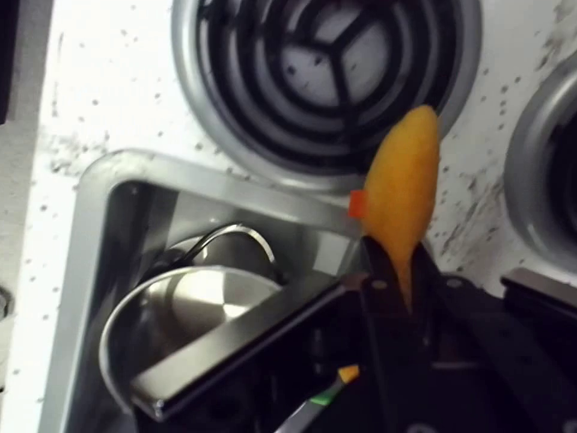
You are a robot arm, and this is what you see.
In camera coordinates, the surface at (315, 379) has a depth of 12.1cm.
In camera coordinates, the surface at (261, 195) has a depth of 21.7cm.
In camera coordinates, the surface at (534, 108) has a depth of 20.3cm.
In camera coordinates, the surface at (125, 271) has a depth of 25.1cm.
